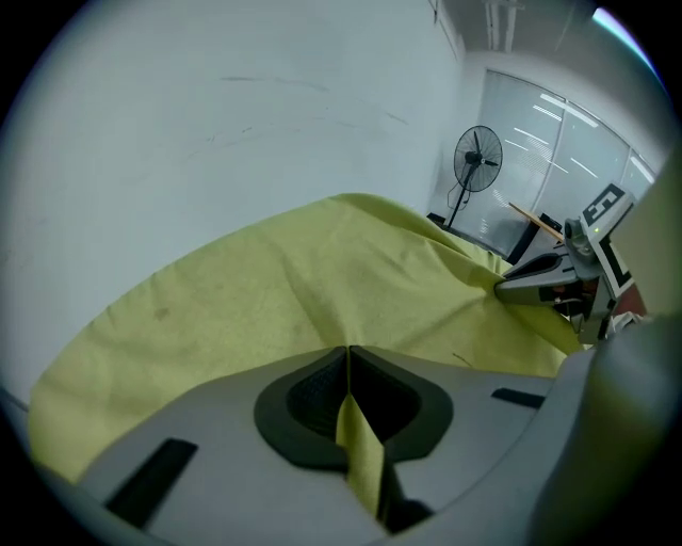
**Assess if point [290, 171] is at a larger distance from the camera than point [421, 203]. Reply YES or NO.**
NO

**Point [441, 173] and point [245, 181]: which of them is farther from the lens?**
Point [441, 173]

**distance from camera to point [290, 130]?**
35.1 centimetres

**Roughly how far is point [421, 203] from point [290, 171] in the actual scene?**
159.0 centimetres

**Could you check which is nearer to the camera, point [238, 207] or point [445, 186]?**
Point [238, 207]

